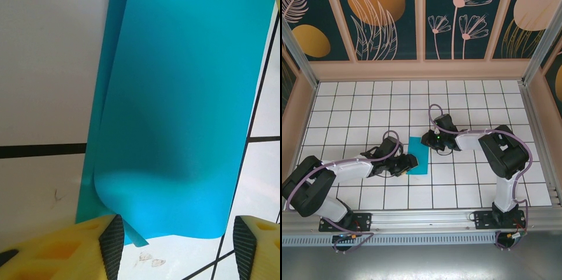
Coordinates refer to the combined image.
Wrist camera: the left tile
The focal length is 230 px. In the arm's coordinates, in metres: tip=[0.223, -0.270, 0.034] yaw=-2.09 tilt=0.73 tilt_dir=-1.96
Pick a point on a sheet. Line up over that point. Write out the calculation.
Sheet: at (176, 116)
Spot straight below the gripper: (144, 198)
Error right in the picture ≈ 0.020 m
Error up in the picture ≈ 0.037 m
Picture right, in the arm's axes = (cos(yaw), sin(yaw)) = (cos(-2.09), sin(-2.09)) = (-0.496, -0.868)
Picture up, in the arm's axes = (-sin(yaw), cos(yaw)) = (0.868, -0.496)
Move = error right × picture right + error up × picture up = 0.020 × (-0.496, -0.868) + 0.037 × (0.868, -0.496) = (0.022, -0.036) m
New position = tip + move = (0.223, -0.270) + (0.022, -0.036) = (0.245, -0.306) m
Length of the move = √(0.022² + (-0.036)²) = 0.042 m
Lined up before the move (within 0.02 m)? 0.042 ≥ 0.02, so no
